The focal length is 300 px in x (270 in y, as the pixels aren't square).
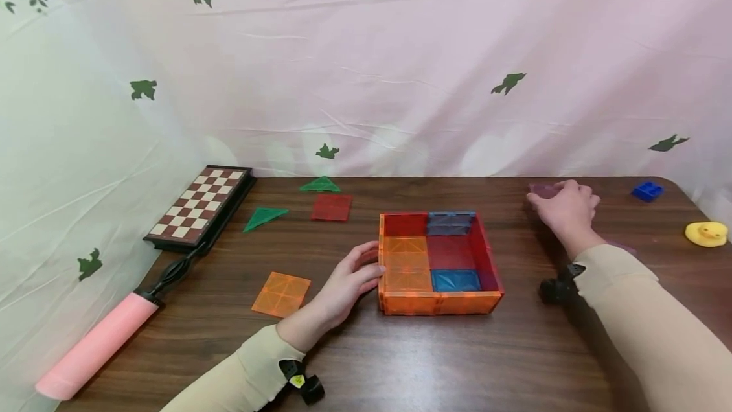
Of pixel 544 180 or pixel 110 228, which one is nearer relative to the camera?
pixel 110 228

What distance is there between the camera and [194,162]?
635 mm

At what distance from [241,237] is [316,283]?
0.201 metres

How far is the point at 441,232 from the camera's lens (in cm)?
54.4

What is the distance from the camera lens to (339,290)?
38.7cm

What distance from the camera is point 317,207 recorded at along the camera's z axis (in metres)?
0.625

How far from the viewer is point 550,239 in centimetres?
53.4

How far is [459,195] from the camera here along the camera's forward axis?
62.4 cm

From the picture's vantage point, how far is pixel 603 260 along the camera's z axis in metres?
0.393

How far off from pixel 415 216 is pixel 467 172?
0.741 feet

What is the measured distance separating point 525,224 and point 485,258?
0.540ft

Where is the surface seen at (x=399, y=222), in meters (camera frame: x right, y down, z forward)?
(0.057, 0.031, 0.520)

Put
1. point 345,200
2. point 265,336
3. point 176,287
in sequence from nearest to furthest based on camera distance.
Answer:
point 265,336 < point 176,287 < point 345,200

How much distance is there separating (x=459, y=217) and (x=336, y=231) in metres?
0.228

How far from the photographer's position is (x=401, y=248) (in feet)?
1.767

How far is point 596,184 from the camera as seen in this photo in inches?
24.24

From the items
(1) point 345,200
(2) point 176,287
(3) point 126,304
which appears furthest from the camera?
(1) point 345,200

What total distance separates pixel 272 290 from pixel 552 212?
1.560 feet

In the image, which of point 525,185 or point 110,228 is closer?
point 110,228

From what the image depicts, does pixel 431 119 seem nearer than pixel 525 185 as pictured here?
Yes

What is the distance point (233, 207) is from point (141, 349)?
12.10 inches

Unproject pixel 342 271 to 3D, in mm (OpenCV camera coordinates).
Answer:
(-33, 102, 418)

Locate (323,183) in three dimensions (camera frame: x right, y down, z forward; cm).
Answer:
(-9.6, -5.6, 67.1)
